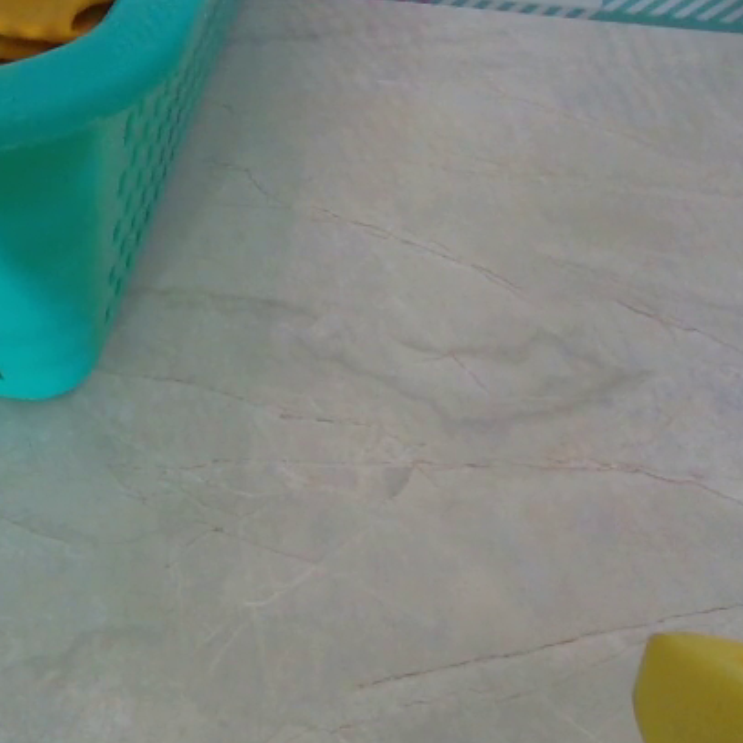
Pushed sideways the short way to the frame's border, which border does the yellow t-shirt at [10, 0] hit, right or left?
Left
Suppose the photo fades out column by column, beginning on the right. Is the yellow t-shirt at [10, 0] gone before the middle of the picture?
No
